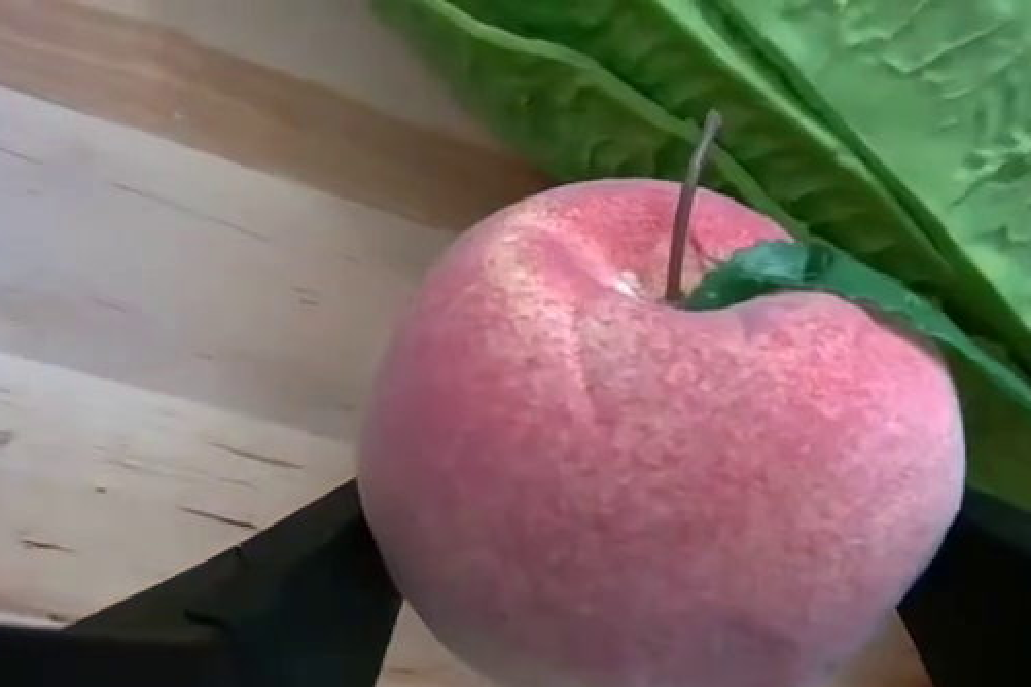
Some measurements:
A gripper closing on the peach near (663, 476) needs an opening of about 62 mm.
